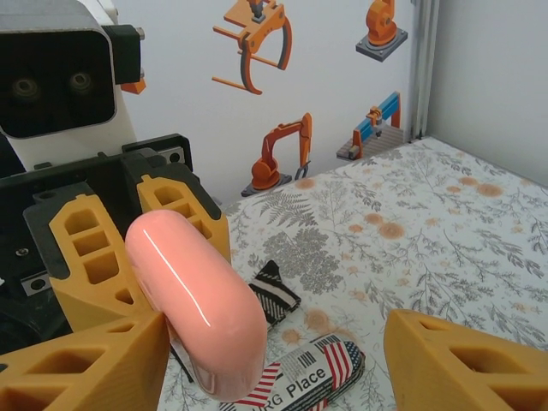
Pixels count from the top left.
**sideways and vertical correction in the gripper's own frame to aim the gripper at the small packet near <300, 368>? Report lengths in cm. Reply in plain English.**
The alignment correction needed for the small packet near <300, 368> in the end effector's frame is 2.5 centimetres to the right and 23.1 centimetres down.

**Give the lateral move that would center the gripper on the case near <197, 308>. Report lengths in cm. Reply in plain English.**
Relative to the jaws, the side-to-side position of the case near <197, 308> is 2.0 centimetres to the left.

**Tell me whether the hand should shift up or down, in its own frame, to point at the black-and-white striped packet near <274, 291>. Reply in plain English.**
For pointing at the black-and-white striped packet near <274, 291>, the required vertical shift in the gripper's frame is down.

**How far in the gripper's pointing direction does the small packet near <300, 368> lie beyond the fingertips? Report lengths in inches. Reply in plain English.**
The approach depth from the fingertips to the small packet near <300, 368> is about 6.5 inches.

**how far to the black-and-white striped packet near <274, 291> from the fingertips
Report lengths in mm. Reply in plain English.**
The straight-line distance between the gripper tips and the black-and-white striped packet near <274, 291> is 373 millimetres.

